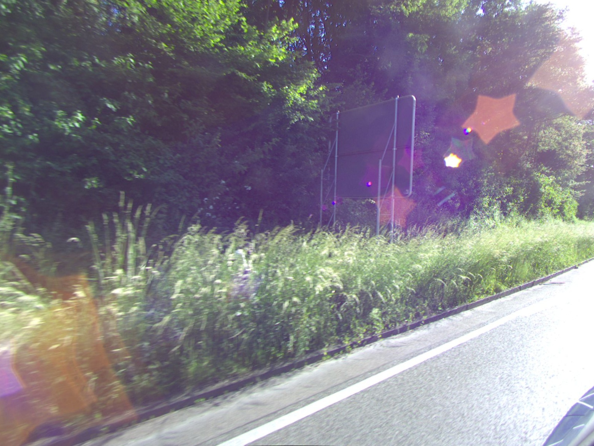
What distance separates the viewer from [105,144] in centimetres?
616

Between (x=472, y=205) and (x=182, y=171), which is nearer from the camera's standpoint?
(x=182, y=171)

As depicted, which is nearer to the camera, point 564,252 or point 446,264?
point 446,264

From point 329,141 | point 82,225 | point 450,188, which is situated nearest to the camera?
point 82,225

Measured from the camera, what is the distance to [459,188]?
1614 centimetres

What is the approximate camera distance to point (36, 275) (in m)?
4.03

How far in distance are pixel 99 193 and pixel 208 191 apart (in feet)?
6.84

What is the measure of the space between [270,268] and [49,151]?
443cm

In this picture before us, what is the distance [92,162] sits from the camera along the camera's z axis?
599 cm

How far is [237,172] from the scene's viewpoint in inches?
323

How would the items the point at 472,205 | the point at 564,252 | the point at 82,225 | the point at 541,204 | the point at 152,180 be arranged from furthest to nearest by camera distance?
the point at 541,204
the point at 472,205
the point at 564,252
the point at 152,180
the point at 82,225

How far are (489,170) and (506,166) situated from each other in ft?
21.5

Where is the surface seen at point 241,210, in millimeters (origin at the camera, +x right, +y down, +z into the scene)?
(-1213, -264, 7952)

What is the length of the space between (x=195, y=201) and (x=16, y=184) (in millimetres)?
2784

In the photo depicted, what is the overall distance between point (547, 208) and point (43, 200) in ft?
101

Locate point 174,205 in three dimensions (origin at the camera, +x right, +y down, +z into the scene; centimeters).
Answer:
(-247, -35, 737)

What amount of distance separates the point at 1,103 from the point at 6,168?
2.99 feet

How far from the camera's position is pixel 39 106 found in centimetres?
566

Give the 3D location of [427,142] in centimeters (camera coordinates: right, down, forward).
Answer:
(522, -309, 1476)

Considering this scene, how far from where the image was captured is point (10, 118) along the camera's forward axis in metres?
5.51

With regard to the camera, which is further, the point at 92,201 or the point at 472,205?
the point at 472,205

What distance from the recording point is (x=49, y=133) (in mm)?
5717

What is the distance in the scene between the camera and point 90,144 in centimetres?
593
